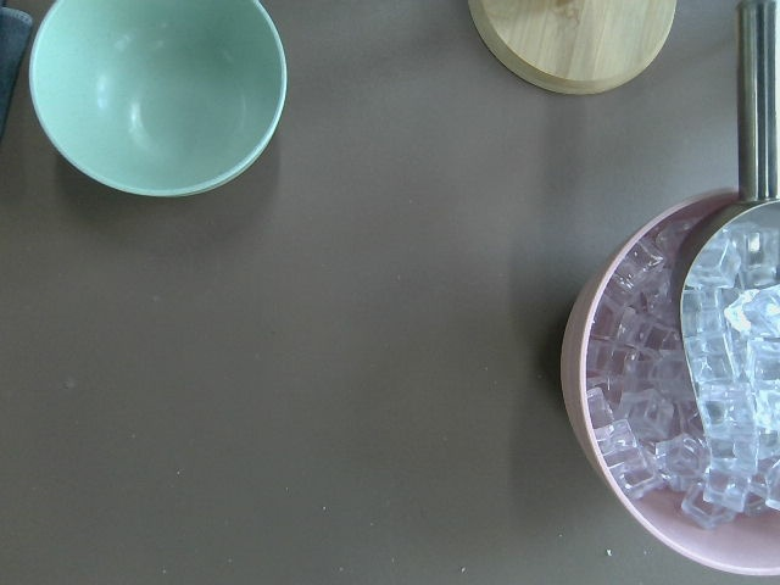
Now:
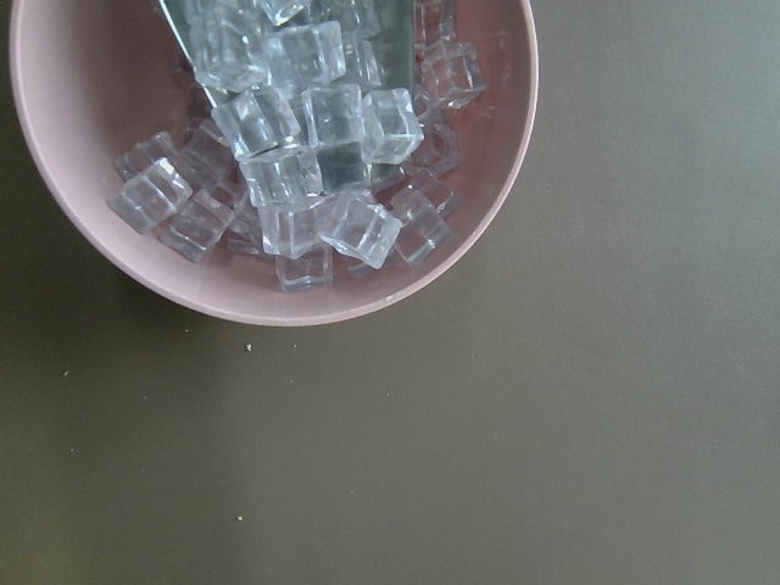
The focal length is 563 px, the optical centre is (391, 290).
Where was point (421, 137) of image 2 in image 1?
out of view
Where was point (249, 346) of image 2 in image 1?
[609, 551]
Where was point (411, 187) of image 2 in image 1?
out of view
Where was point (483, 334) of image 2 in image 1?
out of view
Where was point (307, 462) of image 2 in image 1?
out of view
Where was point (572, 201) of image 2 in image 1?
out of view
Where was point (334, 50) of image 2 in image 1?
out of view
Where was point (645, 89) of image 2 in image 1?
out of view
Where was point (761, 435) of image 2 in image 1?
out of view
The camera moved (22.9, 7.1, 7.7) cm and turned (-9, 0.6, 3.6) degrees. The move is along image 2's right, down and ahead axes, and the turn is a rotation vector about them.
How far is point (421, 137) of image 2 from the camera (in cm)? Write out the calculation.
Match in image 1: out of view, so can't triangulate
Estimated depth ≈ 22.9 cm
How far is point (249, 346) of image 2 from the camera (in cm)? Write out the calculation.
Match in image 1: (609, 551)
Lens distortion: small
Corrected for the turn = (609, 551) rotated by (9, -0.6, -3.6) degrees = (603, 436)
Parallax in x = 603 - 249 = 354 px
Pixels from centre = 603 - 391 = 212 px
Depth = (focal length · move right - pixels from centre · move ahead) / parallax = (563 · 22.9 - 212 · 7.7) / 354 = (12892.7 - 1632.4) / 354 = 11260.3 / 354 = 31.8 cm
